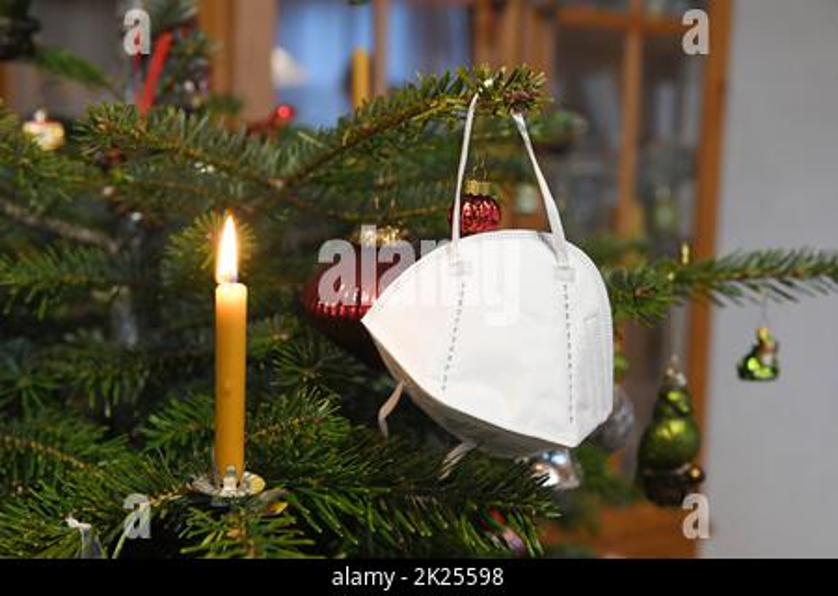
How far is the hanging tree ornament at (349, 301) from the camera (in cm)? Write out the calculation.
Endpoints: (394, 228), (355, 356)
Real size ≈ 6.3 cm
Size in the image = √((394 − 355)² + (356 − 228)²) = 134 px
Focal length ≈ 980 px
Distance = focal length × real size ÷ size in the image = 980 × 6.3 ÷ 134 = 46.1 cm
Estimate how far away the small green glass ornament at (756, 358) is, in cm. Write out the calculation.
Endpoints: (761, 326), (761, 382)
Real size ≈ 4.0 cm
Size in the image = 382 − 326 = 56 px
Distance = focal length × real size ÷ size in the image = 980 × 4.0 ÷ 56 = 70.0 cm
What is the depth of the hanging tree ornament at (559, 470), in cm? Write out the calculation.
Endpoints: (532, 470), (581, 470)
Real size ≈ 3.0 cm
Size in the image = 581 − 532 = 49 px
Distance = focal length × real size ÷ size in the image = 980 × 3.0 ÷ 49 = 60.0 cm
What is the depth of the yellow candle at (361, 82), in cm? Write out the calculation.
Endpoints: (358, 47), (358, 107)
Real size ≈ 4.3 cm
Size in the image = 107 − 47 = 60 px
Distance = focal length × real size ÷ size in the image = 980 × 4.3 ÷ 60 = 70.2 cm
